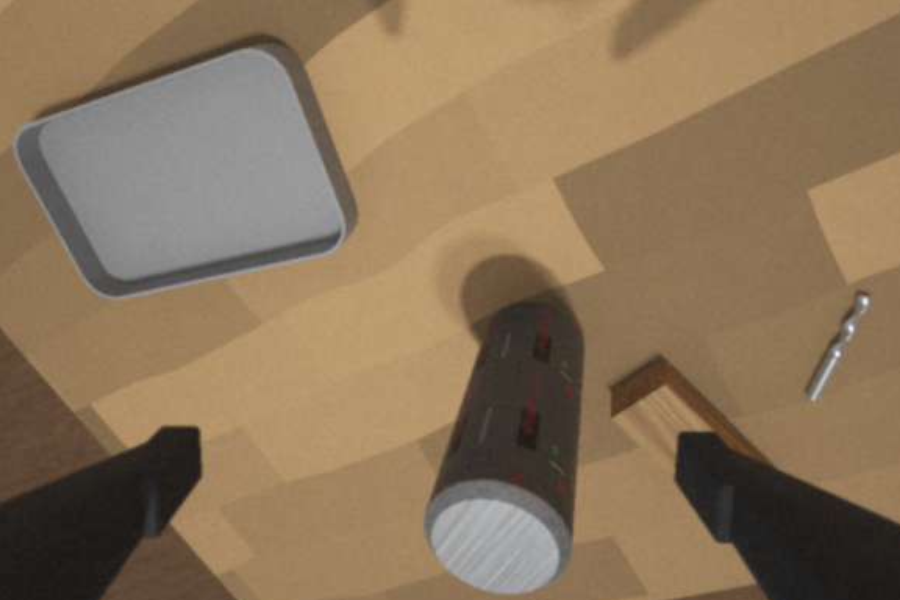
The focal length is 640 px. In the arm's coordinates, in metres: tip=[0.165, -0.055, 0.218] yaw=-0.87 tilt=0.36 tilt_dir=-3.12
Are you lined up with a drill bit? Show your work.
Drill bit: pixel (838, 349)
Spot straight below the gripper: (544, 145)
Gap right in the picture ≈ 0.144 m
Gap up in the picture ≈ -0.086 m
Picture right, in the arm's axes = (cos(yaw), sin(yaw)) = (cos(-0.87), sin(-0.87)) = (0.645, -0.764)
Picture up, in the arm's axes = (-sin(yaw), cos(yaw)) = (0.764, 0.645)
Move = gap right × picture right + gap up × picture up = 0.144 × (0.645, -0.764) + (-0.086) × (0.764, 0.645) = (0.027, -0.165) m
New position = tip + move = (0.165, -0.055) + (0.027, -0.165) = (0.192, -0.220) m
Distance to move = √(0.027² + (-0.165)²) = 0.167 m
Lined up (within 0.02 m)? 0.167 ≥ 0.02, so no
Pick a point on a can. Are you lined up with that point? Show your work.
Can: pixel (513, 455)
Spot straight below the gripper: (544, 145)
Gap right in the picture ≈ 0.006 m, ignoring height (the point only appears left of the landing spot because of the viewpoint)
Gap up in the picture ≈ -0.082 m
Picture right, in the arm's axes = (cos(yaw), sin(yaw)) = (cos(-0.87), sin(-0.87)) = (0.645, -0.764)
Picture up, in the arm's axes = (-sin(yaw), cos(yaw)) = (0.764, 0.645)
Move = gap right × picture right + gap up × picture up = 0.006 × (0.645, -0.764) + (-0.082) × (0.764, 0.645) = (-0.059, -0.057) m
New position = tip + move = (0.165, -0.055) + (-0.059, -0.057) = (0.106, -0.112) m
Distance to move = √((-0.059)² + (-0.057)²) = 0.082 m
Lined up (within 0.02 m)? 0.082 ≥ 0.02, so no
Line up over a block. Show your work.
Block: pixel (667, 413)
Spot straight below the gripper: (544, 145)
Gap right in the picture ≈ 0.072 m
Gap up in the picture ≈ -0.125 m
Picture right, in the arm's axes = (cos(yaw), sin(yaw)) = (cos(-0.87), sin(-0.87)) = (0.645, -0.764)
Picture up, in the arm's axes = (-sin(yaw), cos(yaw)) = (0.764, 0.645)
Move = gap right × picture right + gap up × picture up = 0.072 × (0.645, -0.764) + (-0.125) × (0.764, 0.645) = (-0.049, -0.136) m
New position = tip + move = (0.165, -0.055) + (-0.049, -0.136) = (0.116, -0.191) m
Distance to move = √((-0.049)² + (-0.136)²) = 0.145 m
Lined up already (within 0.02 m)? 0.145 ≥ 0.02, so no
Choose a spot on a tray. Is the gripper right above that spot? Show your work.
Tray: pixel (192, 175)
Spot straight below the gripper: (544, 145)
Gap right in the picture ≈ -0.185 m
Gap up in the picture ≈ -0.031 m
Picture right, in the arm's axes = (cos(yaw), sin(yaw)) = (cos(-0.87), sin(-0.87)) = (0.645, -0.764)
Picture up, in the arm's axes = (-sin(yaw), cos(yaw)) = (0.764, 0.645)
Move = gap right × picture right + gap up × picture up = -0.185 × (0.645, -0.764) + (-0.031) × (0.764, 0.645) = (-0.143, 0.121) m
New position = tip + move = (0.165, -0.055) + (-0.143, 0.121) = (0.022, 0.066) m
Distance to move = √((-0.143)² + 0.121²) = 0.187 m
Lined up (within 0.02 m)? 0.187 ≥ 0.02, so no
